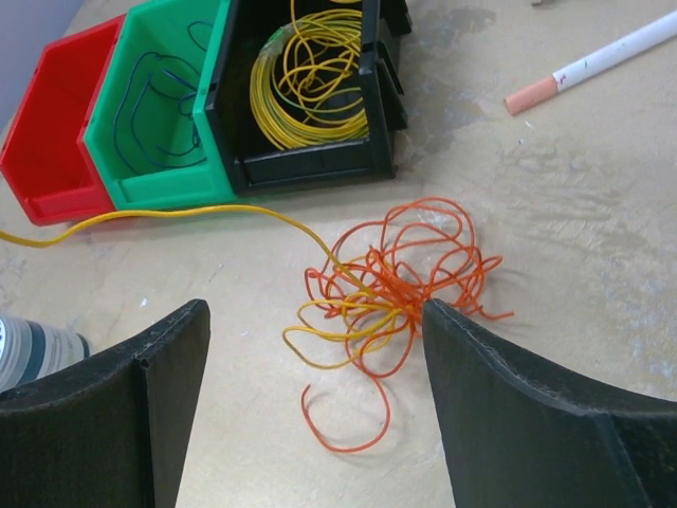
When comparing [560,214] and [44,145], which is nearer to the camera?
[560,214]

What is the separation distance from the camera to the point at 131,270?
15.54 inches

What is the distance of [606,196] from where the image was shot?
26.1 cm

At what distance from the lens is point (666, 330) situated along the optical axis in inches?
8.92

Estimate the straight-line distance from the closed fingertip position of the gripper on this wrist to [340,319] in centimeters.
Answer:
15.1

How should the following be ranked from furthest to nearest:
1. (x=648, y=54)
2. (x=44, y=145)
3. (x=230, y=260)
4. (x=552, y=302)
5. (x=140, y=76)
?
(x=44, y=145) > (x=140, y=76) > (x=230, y=260) > (x=648, y=54) > (x=552, y=302)

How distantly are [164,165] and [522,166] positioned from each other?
0.929 feet

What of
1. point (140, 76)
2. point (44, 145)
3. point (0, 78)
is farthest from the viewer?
point (0, 78)

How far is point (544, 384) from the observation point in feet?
0.262

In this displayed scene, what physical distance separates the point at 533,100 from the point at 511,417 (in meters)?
0.265

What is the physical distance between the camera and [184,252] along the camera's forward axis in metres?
0.377

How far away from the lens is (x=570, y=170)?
27.5 centimetres

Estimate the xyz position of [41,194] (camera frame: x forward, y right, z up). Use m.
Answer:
(0.433, -0.289, 0.058)

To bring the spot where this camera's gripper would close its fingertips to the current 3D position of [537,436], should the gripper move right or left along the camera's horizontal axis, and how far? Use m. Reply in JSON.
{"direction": "right", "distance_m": 0.039}

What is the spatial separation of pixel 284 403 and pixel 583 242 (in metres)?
0.201

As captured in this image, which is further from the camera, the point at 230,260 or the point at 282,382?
the point at 230,260

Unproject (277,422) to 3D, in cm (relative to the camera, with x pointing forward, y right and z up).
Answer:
(28.8, -3.9, -10.7)

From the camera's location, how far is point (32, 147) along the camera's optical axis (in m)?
0.428

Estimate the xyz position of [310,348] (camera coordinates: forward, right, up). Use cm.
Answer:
(29.8, -1.9, -6.2)

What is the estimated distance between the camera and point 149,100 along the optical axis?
40.6 centimetres

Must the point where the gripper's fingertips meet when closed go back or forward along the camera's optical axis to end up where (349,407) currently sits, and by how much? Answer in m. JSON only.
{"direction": "forward", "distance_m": 0.124}

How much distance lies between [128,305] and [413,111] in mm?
278

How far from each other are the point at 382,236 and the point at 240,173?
109 mm

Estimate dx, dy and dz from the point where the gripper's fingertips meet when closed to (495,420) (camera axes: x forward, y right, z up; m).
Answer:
(-0.060, 0.038, -0.015)

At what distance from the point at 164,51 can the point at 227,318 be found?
0.873 feet

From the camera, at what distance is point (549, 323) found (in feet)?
0.815
